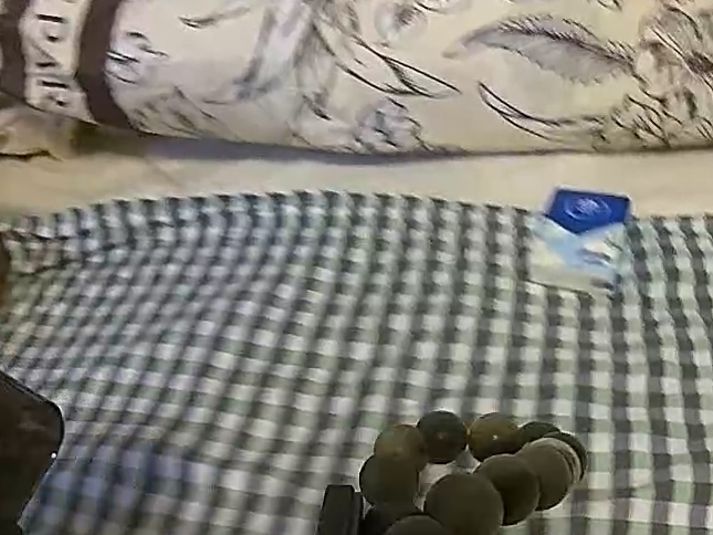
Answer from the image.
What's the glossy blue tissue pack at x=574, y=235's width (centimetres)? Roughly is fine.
6
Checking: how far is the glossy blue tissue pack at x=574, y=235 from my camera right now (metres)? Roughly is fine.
0.40
